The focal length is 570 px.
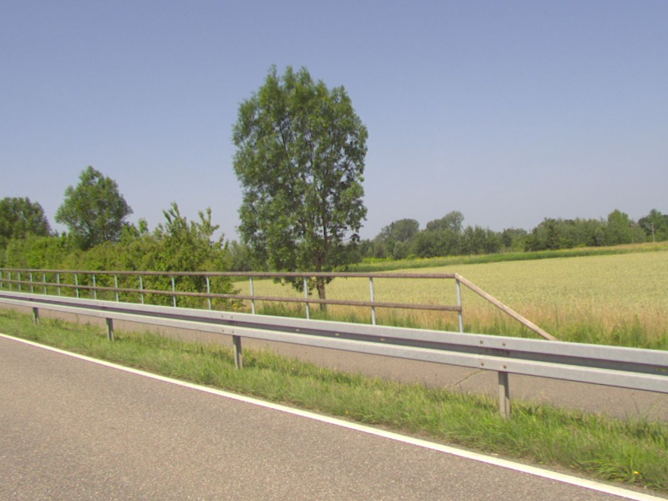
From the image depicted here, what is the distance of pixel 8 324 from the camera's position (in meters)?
12.6

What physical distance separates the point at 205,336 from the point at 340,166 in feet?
19.2

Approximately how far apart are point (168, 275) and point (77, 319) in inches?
218

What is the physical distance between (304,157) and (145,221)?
832cm

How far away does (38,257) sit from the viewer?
2953 centimetres

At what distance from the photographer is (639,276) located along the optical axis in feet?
96.7

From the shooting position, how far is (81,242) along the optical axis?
25.8m

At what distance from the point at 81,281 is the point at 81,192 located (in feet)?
12.4

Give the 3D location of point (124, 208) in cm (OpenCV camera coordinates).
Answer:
(-962, -187, 2640)

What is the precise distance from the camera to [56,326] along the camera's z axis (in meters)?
11.9

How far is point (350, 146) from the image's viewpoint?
14441 millimetres

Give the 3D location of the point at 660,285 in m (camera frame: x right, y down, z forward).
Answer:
(14.25, 1.50, 24.08)

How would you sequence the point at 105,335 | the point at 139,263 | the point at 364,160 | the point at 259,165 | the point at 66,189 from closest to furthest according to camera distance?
1. the point at 105,335
2. the point at 259,165
3. the point at 364,160
4. the point at 139,263
5. the point at 66,189

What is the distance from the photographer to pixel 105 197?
25.4 meters

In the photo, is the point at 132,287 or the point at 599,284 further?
the point at 599,284

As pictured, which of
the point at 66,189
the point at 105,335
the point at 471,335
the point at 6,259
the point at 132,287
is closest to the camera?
the point at 471,335

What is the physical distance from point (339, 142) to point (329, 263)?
2.99m

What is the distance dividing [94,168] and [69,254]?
525 cm

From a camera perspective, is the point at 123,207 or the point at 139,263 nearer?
the point at 139,263

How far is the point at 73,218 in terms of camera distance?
82.3 ft

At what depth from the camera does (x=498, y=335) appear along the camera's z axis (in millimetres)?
9654

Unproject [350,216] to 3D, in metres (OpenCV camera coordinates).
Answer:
(0.43, -0.81, 13.95)

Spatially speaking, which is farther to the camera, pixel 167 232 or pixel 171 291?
pixel 167 232
